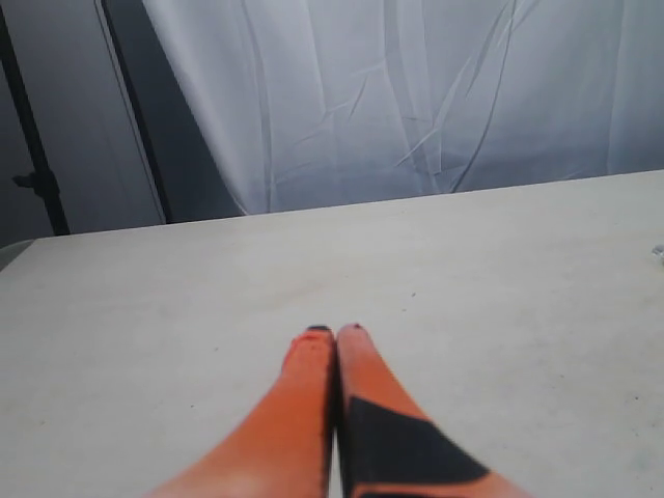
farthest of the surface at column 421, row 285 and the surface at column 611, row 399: the surface at column 421, row 285
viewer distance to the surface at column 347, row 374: 93 millimetres
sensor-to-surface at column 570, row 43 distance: 678 millimetres
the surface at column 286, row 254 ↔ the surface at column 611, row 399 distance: 350 millimetres
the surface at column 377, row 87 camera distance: 710 millimetres
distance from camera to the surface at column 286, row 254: 591 millimetres
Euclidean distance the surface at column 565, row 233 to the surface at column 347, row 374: 537 millimetres
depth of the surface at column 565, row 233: 565 millimetres
